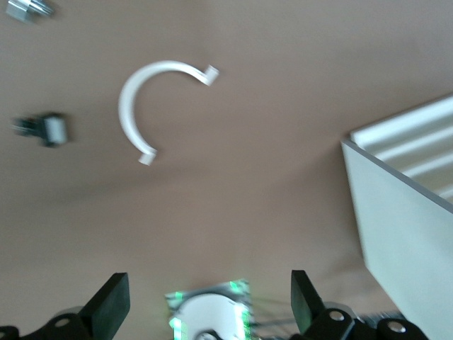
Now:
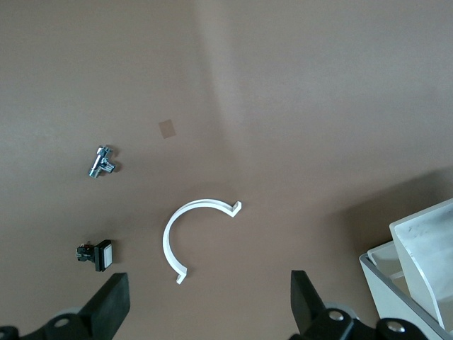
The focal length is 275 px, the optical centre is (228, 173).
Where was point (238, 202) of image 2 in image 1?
[211, 67]
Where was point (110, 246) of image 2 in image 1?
[58, 120]
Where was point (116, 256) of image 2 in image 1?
[68, 131]
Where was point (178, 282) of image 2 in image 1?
[143, 162]
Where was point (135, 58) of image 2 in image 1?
out of view
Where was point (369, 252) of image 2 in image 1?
[352, 133]
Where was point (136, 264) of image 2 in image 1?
[93, 142]
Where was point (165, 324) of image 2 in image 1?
[132, 209]
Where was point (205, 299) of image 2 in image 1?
[175, 183]
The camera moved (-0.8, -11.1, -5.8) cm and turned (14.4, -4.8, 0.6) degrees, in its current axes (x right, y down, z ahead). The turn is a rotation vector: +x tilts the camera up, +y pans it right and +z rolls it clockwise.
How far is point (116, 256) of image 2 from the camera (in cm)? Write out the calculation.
Same point in image 1: (68, 131)
Lens distortion: small
With the camera's turn undone = (68, 131) rotated by (-14.4, 4.8, -0.6) degrees = (98, 202)
Shift in y = 202 - 256 = -54 px
Pixels from centre = 202 - 173 = 29 px
Depth = (focal length * move down - pixels from centre * move ahead) / shift = (275 * (-11.1) - 29 * (-5.8)) / (-54) = (-3052.5 - (-168.2)) / (-54) = -2884.3 / (-54) = 53.4 cm
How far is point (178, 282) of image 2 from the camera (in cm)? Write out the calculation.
Same point in image 1: (143, 162)
Lens distortion: small
With the camera's turn undone = (143, 162) rotated by (-14.4, 4.8, -0.6) degrees = (166, 232)
Shift in y = 232 - 282 = -50 px
Pixels from centre = 232 - 173 = 59 px
Depth = (focal length * move down - pixels from centre * move ahead) / shift = (275 * (-11.1) - 59 * (-5.8)) / (-50) = (-3052.5 - (-342.2)) / (-50) = -2710.3 / (-50) = 54.2 cm
